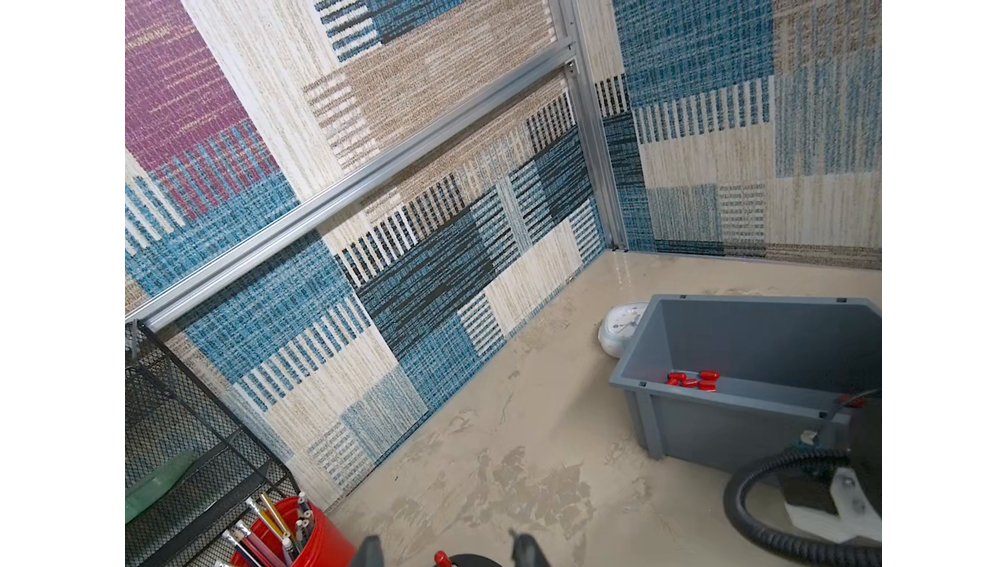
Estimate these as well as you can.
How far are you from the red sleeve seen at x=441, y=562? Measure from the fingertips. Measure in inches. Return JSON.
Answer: {"estimate_in": 10.6}
